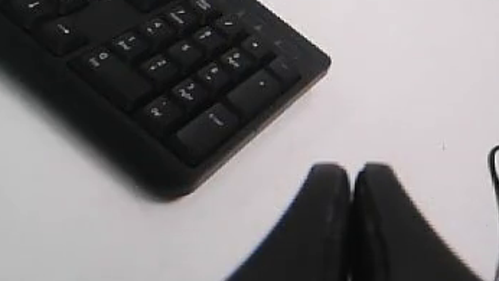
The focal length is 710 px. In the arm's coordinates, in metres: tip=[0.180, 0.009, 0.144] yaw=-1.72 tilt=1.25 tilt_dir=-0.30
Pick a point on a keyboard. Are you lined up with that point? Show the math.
Keyboard: at (127, 32)
Spot straight below the gripper: below the image
Offset right in the image ≈ -0.045 m
Offset up in the image ≈ 0.203 m
Image right, in the arm's axes = (cos(yaw), sin(yaw)) = (cos(-1.72), sin(-1.72)) = (-0.149, -0.989)
Image up, in the arm's axes = (-sin(yaw), cos(yaw)) = (0.989, -0.149)
Move = offset right · image right + offset up · image up = -0.045 · (-0.149, -0.989) + 0.203 · (0.989, -0.149) = (0.207, 0.014) m
New position = tip + move = (0.180, 0.009) + (0.207, 0.014) = (0.387, 0.023) m
Distance to move = √(0.207² + 0.014²) = 0.207 m
Lined up (within 0.02 m)? 0.207 ≥ 0.02, so no
